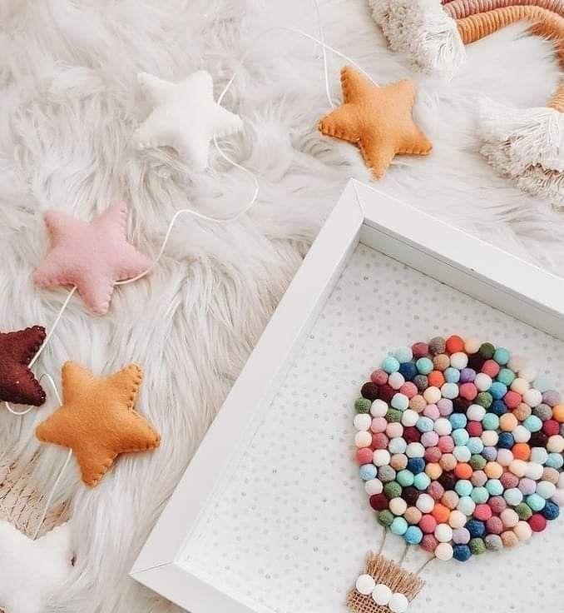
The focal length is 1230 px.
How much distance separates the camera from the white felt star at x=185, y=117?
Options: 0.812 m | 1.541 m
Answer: 0.812 m
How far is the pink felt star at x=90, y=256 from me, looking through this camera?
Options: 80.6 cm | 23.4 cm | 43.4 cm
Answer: 80.6 cm
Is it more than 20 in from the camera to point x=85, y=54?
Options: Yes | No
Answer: Yes
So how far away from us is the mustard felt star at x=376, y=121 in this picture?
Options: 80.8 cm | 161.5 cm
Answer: 80.8 cm
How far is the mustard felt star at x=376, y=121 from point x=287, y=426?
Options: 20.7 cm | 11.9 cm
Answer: 20.7 cm
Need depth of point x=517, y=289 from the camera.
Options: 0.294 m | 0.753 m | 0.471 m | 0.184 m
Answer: 0.753 m
